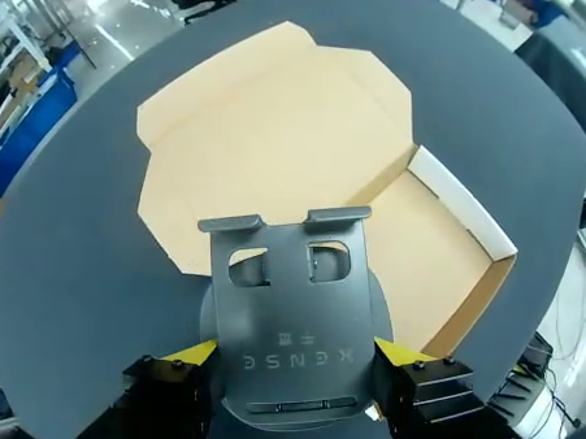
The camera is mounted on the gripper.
* **closer one (the dark grey metal phone stand at (293, 316), the white-walled tray at (461, 198)):** the dark grey metal phone stand
* **the spot at pixel (256, 116) range from camera:** 22 centimetres
* **closer one (the spot at pixel (317, 56), the spot at pixel (480, 109)):** the spot at pixel (317, 56)
* **the spot at pixel (229, 229) camera distance:** 10 centimetres
* **larger camera distance the spot at pixel (315, 199) or the spot at pixel (499, 74):** the spot at pixel (499, 74)
